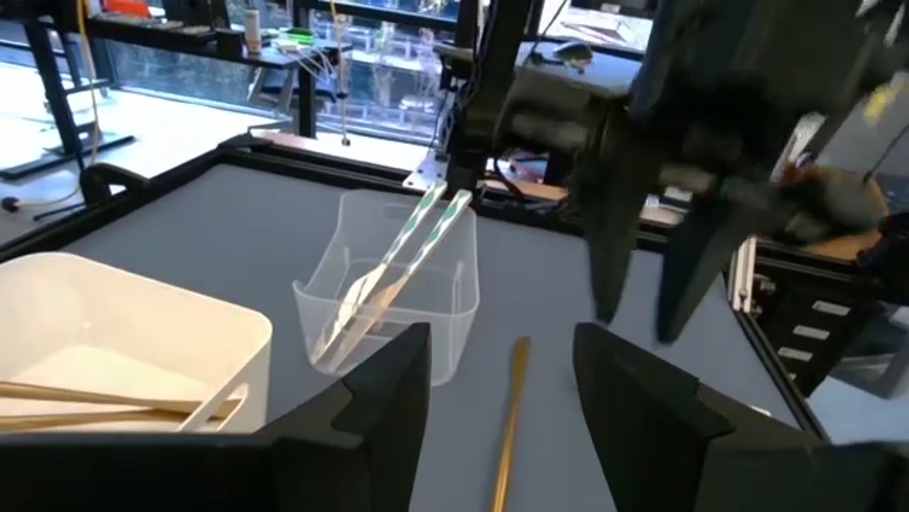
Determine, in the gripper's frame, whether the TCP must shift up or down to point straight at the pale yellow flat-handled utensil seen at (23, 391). Go down.
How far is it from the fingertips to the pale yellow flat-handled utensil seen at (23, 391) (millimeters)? My estimate: 305 mm.
